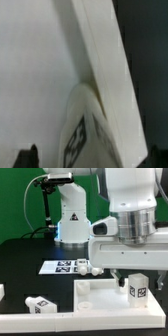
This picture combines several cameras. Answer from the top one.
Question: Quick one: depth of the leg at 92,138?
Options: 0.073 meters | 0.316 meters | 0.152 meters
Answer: 0.073 meters

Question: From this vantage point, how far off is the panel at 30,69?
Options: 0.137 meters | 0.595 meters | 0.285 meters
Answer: 0.137 meters

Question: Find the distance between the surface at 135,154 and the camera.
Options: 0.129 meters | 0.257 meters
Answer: 0.129 meters

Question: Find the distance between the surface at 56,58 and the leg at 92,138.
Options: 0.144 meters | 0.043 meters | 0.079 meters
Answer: 0.079 meters

